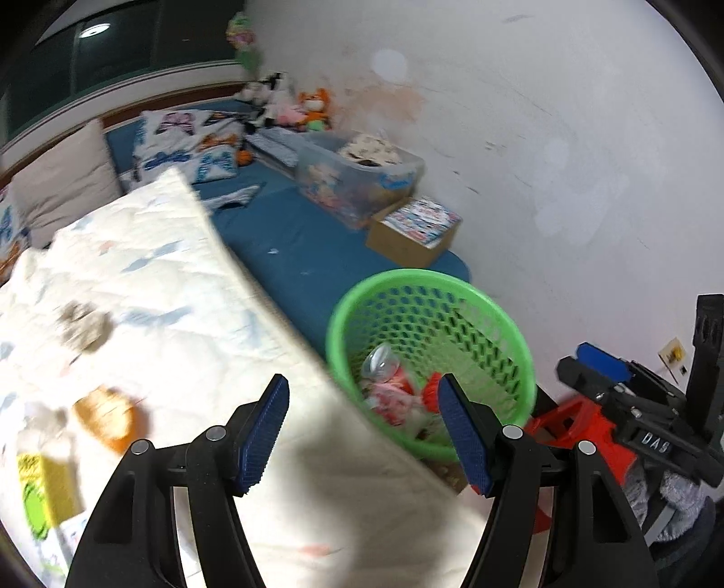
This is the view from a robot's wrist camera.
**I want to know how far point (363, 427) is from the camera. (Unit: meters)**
0.206

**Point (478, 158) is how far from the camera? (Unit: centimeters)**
75.0

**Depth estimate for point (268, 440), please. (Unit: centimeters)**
8.4

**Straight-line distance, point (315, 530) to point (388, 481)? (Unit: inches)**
2.6

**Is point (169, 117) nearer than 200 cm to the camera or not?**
Yes

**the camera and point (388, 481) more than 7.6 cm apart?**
Yes

